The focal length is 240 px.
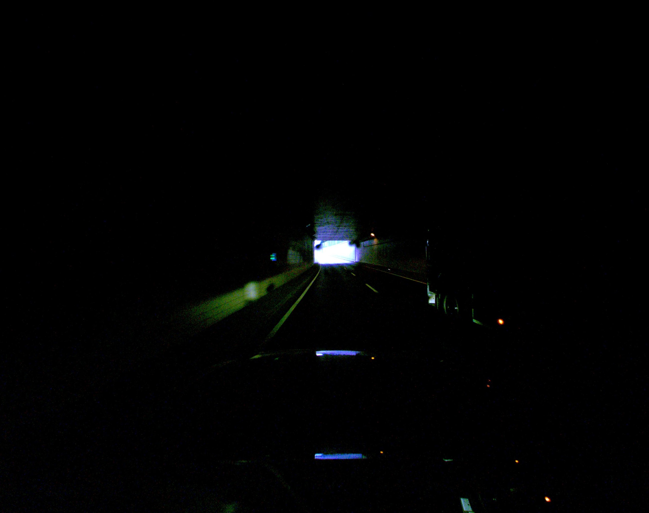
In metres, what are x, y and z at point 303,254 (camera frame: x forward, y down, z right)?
(21.99, -0.08, -2.28)

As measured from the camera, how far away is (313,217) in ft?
65.2

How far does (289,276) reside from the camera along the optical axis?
1423 cm

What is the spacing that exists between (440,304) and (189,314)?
4.88 metres

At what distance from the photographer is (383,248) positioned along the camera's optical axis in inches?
1155

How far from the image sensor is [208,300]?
483 cm

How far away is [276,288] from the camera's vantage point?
1067 centimetres

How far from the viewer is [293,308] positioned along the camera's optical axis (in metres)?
7.26

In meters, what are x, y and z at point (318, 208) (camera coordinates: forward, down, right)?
(15.99, -3.05, -0.71)

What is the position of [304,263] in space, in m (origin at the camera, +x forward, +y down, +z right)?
(22.66, 0.79, -2.27)

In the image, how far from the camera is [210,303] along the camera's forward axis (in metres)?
4.92

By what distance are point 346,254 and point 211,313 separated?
209 ft

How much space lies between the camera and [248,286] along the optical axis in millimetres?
7143

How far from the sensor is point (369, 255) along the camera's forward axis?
38.3m
